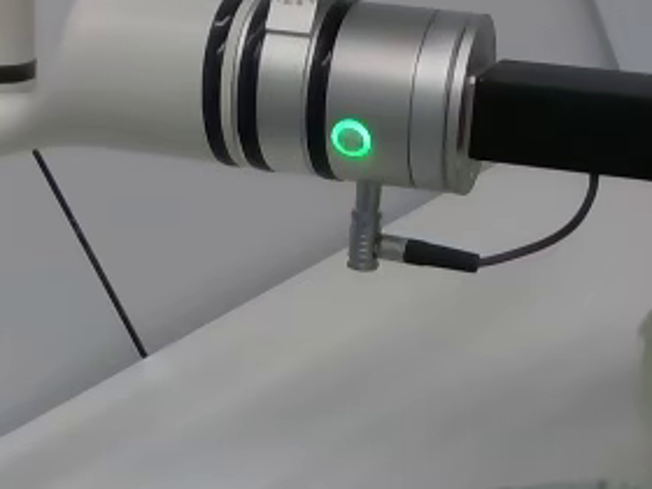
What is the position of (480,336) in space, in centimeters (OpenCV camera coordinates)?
(7.5, 4.4, 68.1)

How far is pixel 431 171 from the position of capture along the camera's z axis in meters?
0.43

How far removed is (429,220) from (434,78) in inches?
18.43

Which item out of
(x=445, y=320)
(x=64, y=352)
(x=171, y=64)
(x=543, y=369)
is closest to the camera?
(x=171, y=64)

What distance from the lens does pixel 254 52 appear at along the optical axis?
42.5 centimetres

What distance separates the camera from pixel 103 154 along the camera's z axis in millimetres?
852

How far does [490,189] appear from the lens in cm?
89.0

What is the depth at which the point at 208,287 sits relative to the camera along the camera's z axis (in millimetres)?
891

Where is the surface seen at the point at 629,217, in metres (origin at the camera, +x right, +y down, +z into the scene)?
(0.159, -0.014, 0.742)

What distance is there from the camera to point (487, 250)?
78.9 cm

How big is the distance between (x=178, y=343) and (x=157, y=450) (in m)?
0.15

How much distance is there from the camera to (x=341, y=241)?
2.997 feet

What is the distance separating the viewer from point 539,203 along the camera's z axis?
0.82 m

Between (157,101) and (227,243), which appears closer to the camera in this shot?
(157,101)

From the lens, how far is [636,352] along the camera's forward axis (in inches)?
23.44

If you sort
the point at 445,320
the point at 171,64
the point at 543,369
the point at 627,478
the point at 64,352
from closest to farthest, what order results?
the point at 171,64 → the point at 627,478 → the point at 543,369 → the point at 445,320 → the point at 64,352

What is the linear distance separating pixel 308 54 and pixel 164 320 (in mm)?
487

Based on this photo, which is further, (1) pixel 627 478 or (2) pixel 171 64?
(1) pixel 627 478

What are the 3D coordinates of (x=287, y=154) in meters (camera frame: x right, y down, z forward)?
(-0.012, -0.027, 0.434)

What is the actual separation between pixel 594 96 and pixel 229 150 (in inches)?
4.39

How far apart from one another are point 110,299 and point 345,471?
309mm

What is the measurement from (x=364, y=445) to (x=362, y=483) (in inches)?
1.40

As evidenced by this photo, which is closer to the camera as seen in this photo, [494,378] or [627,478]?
[627,478]
